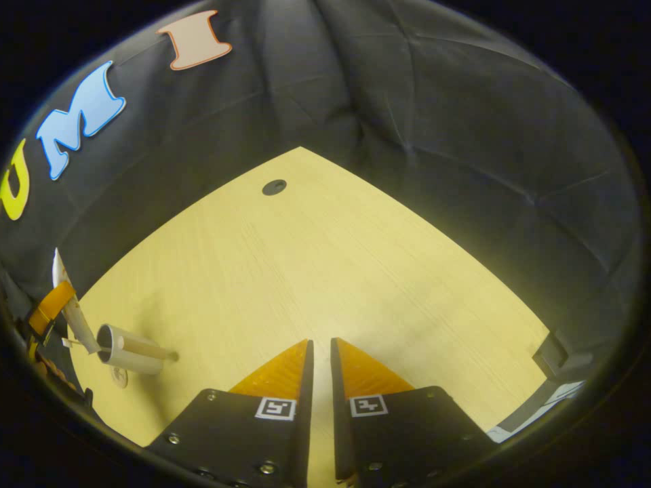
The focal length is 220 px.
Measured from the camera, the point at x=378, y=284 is 27.8cm away.
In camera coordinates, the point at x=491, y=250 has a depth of 42.8cm.
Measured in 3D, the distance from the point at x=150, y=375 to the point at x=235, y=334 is 21.7cm.
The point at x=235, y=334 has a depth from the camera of 26.4cm.
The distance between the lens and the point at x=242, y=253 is 36.0cm.
